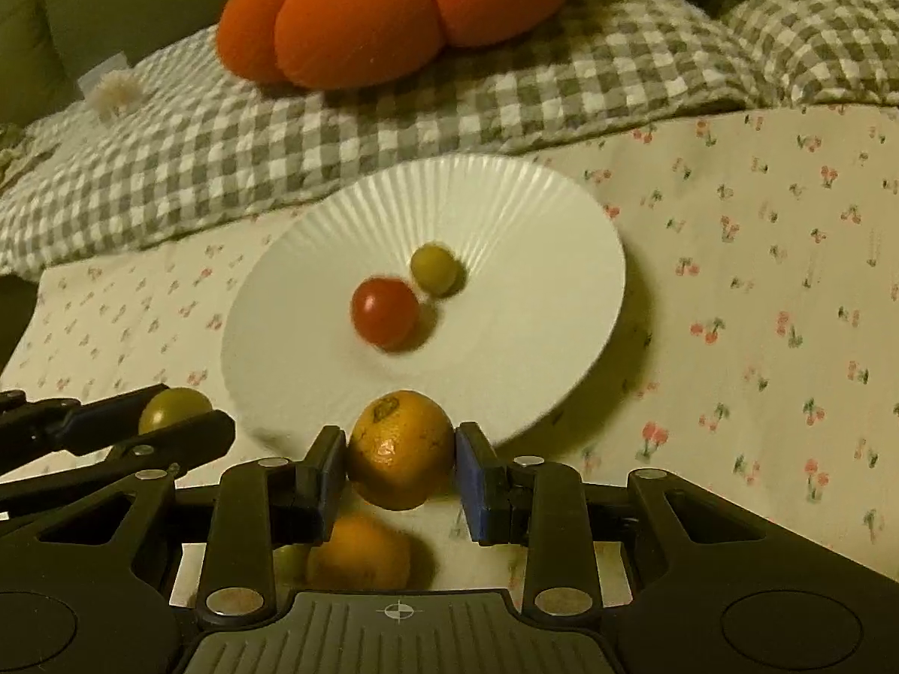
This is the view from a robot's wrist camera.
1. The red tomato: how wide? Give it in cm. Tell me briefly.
I'd say 3.5 centimetres.
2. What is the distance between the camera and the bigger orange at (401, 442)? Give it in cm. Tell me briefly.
The camera is 12.6 centimetres from the bigger orange at (401, 442).
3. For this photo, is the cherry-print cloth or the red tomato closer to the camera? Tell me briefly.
Going with the cherry-print cloth.
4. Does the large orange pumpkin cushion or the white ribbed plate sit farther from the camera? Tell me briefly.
The large orange pumpkin cushion is deeper.
